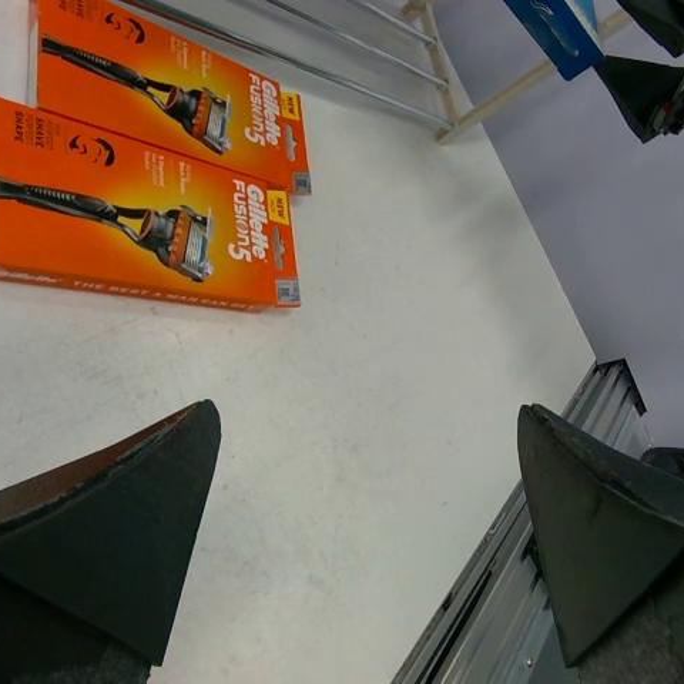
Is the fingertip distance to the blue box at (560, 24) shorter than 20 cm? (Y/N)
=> N
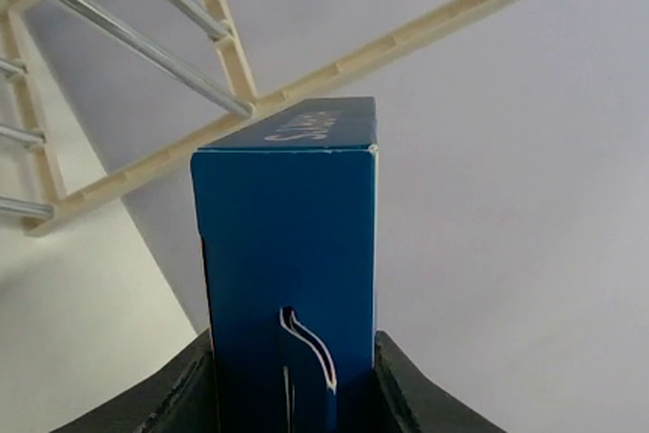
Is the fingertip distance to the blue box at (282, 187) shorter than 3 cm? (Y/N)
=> N
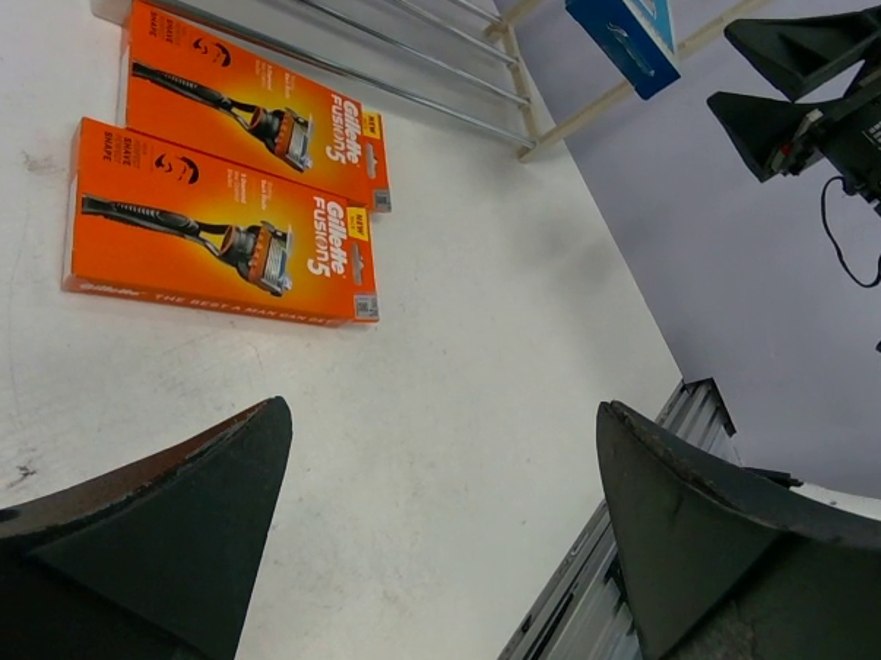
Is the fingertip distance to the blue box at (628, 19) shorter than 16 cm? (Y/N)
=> N
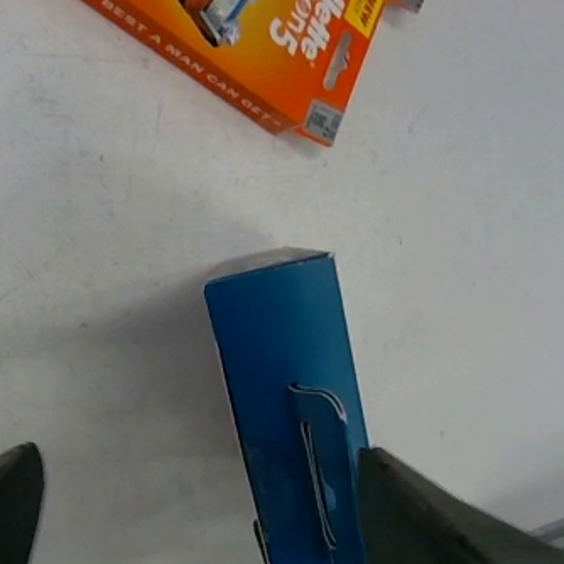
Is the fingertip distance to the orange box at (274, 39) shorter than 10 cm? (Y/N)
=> N
